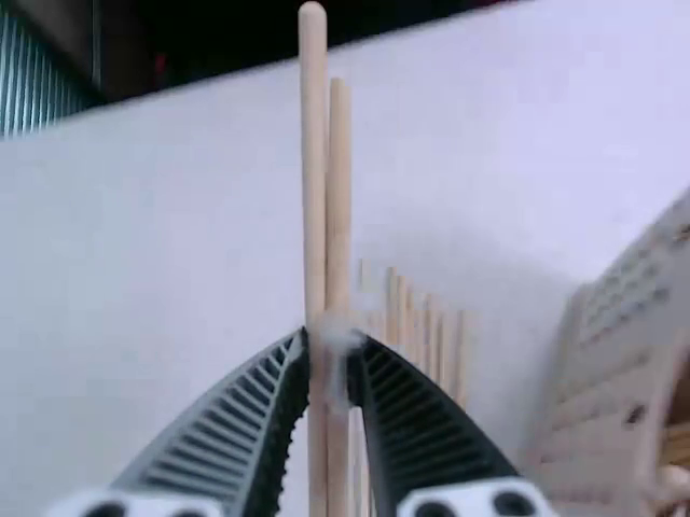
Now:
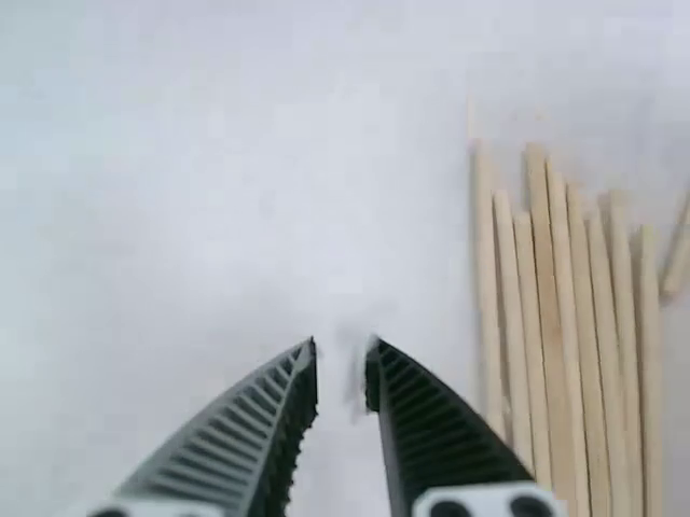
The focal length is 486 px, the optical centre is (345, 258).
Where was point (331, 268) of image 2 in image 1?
[283, 327]
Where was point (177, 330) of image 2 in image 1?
[182, 365]
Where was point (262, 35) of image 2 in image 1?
[247, 182]
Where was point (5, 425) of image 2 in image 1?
[57, 429]
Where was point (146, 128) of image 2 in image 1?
[168, 236]
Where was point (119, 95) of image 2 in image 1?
[150, 213]
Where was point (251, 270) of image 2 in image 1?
[232, 328]
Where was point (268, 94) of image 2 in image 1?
[249, 219]
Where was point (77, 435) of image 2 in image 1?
[109, 434]
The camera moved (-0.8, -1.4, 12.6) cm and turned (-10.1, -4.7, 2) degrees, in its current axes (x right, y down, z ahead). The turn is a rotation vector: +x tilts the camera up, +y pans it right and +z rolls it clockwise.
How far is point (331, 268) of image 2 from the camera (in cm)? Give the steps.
In image 1: (283, 327)
Lens distortion: small
Without the rotation = (283, 327) rotated by (10.1, 4.7, -2) degrees = (325, 242)
Parallax in y = 242 - 268 = -26 px
Pixels from centre = 242 - 258 = -16 px
Depth = (focal length * move down - pixels from centre * move ahead) / parallax = (486 * (-1.4) - (-16) * 12.6) / (-26) = (-680.4 - (-201.6)) / (-26) = -478.8 / (-26) = 18.4 cm
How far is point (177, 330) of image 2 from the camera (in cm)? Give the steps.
In image 1: (182, 365)
Lens distortion: small
Without the rotation = (182, 365) rotated by (10.1, 4.7, -2) degrees = (231, 281)
Parallax in x = 231 - 177 = 54 px
Pixels from centre = 231 - 345 = -114 px
Depth = (focal length * move right - pixels from centre * move ahead) / parallax = (486 * (-0.8) - (-114) * 12.6) / 54 = (-388.8 - (-1436.4)) / 54 = 1047.6 / 54 = 19.4 cm
